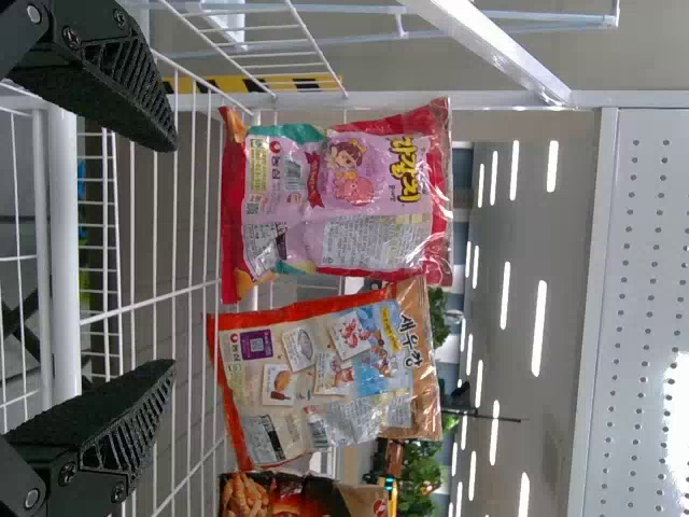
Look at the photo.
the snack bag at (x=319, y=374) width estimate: 14.0 cm
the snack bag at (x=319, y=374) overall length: 20.2 cm
